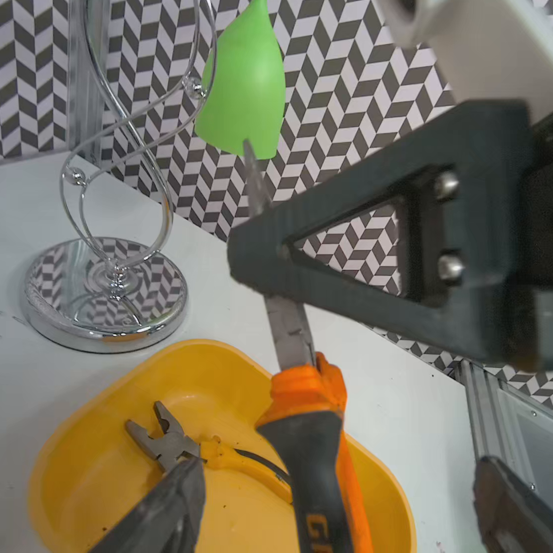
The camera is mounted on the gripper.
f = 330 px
The chrome stand at 104,291: left or right of the hand?
Answer: Left.
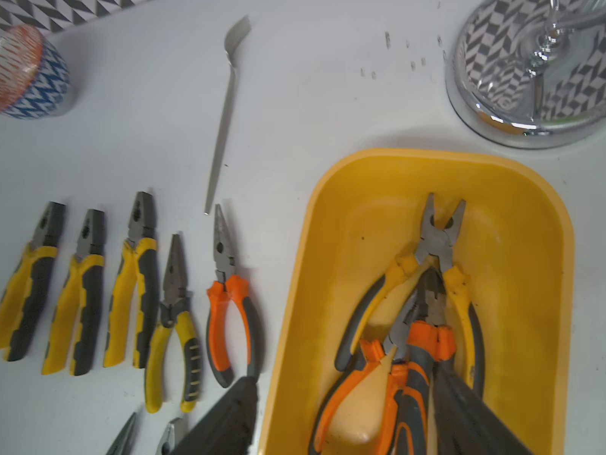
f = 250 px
The chrome stand at 545,118: left or right of the hand?
Answer: Right.
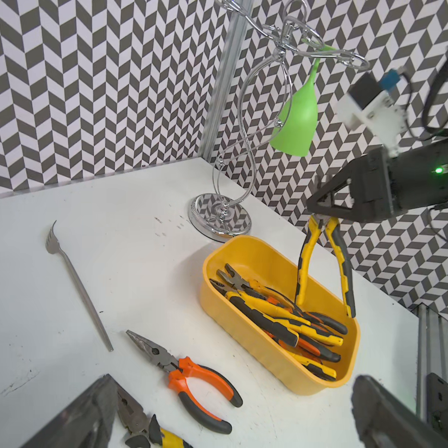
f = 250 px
The yellow storage box at 249,341: left or right of the hand?
Answer: Right.
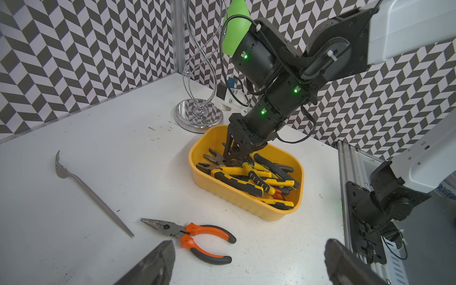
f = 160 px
The thin grey utensil at 94,195: left or right of the hand?
Answer: Left.
